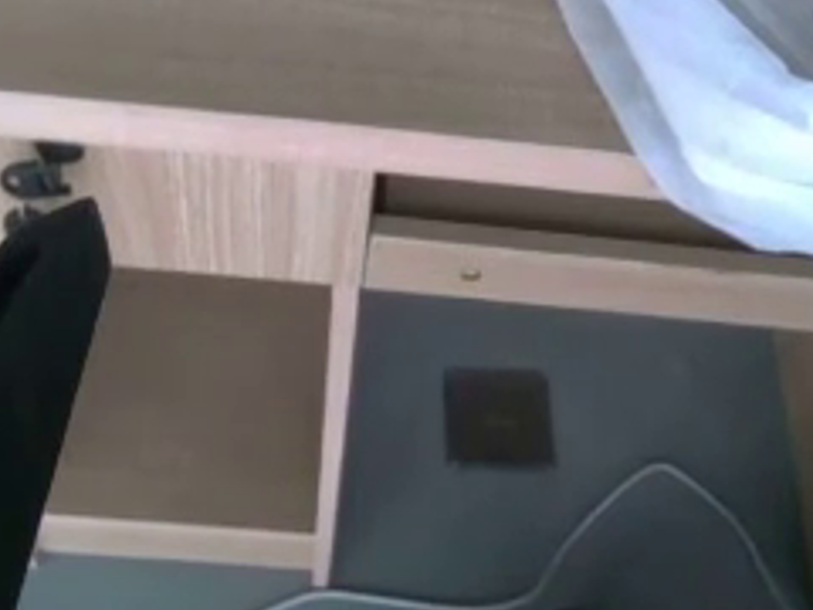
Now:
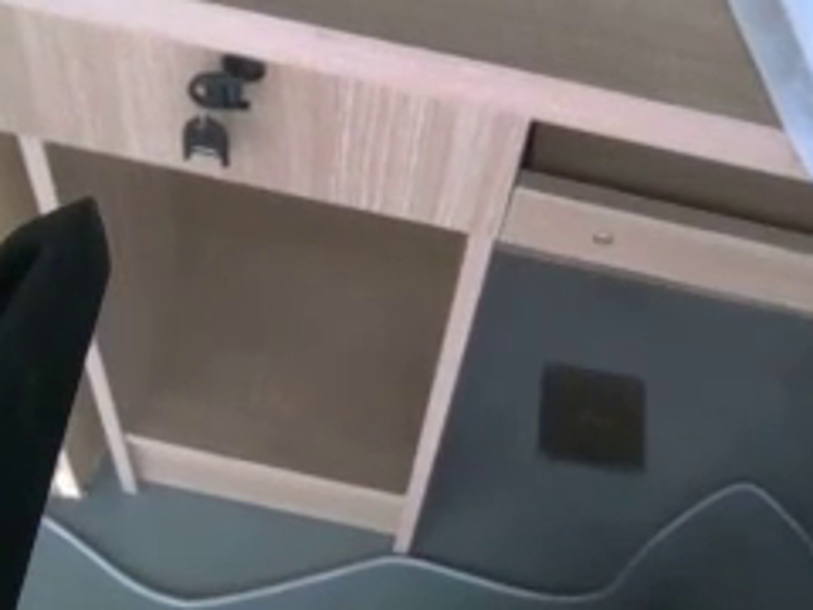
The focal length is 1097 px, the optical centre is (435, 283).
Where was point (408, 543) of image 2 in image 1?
[326, 577]
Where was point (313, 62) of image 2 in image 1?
[133, 140]
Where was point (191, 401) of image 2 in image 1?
[81, 468]
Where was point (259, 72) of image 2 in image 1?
[76, 154]
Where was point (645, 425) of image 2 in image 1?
[552, 419]
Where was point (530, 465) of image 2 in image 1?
[440, 477]
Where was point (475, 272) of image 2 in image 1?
[346, 319]
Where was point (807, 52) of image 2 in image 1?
[647, 74]
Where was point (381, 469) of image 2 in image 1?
[286, 511]
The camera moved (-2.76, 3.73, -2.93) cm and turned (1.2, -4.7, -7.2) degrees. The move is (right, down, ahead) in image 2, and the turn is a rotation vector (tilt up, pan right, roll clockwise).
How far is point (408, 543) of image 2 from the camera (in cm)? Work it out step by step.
Match in image 1: (326, 577)
Lens distortion: small
Corrected for the turn = (326, 577) rotated by (-1.2, 4.7, 7.2) degrees = (378, 589)
Parallax in y = 589 − 543 = 46 px
Pixels from centre = 589 − 283 = 306 px
Depth = (focal length × move down − pixels from centre × move ahead) ÷ parallax = (1097 × 3.73 − 306 × (-2.93)) ÷ 46 = (4091.81 − (-896.58)) ÷ 46 = 4988.39 ÷ 46 = 108.4 cm
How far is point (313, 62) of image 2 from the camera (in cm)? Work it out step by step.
Match in image 1: (133, 140)
Lens distortion: small
Corrected for the turn = (133, 140) rotated by (-1.2, 4.7, 7.2) degrees = (247, 135)
Parallax in y = 135 − 62 = 73 px
Pixels from centre = 135 − 283 = -148 px
Depth = (focal length × move down − pixels from centre × move ahead) ÷ parallax = (1097 × 3.73 − (-148) × (-2.93)) ÷ 73 = (4091.81 − 433.64) ÷ 73 = 3658.17 ÷ 73 = 50.1 cm
